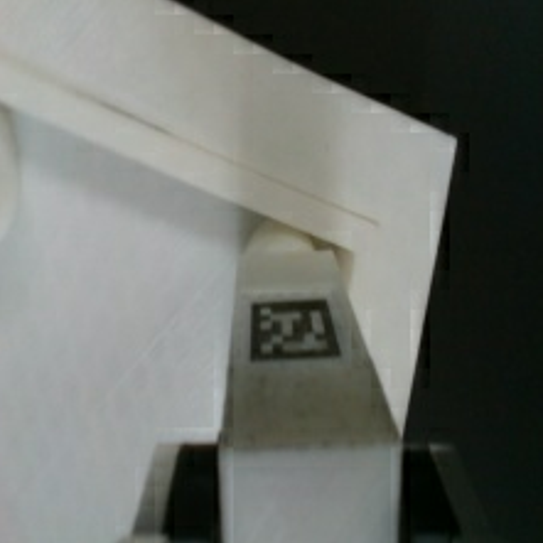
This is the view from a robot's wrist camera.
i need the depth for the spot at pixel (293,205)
12.4 centimeters
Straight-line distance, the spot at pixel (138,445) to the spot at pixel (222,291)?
5.1 centimeters
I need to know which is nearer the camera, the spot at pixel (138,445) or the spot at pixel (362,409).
The spot at pixel (362,409)
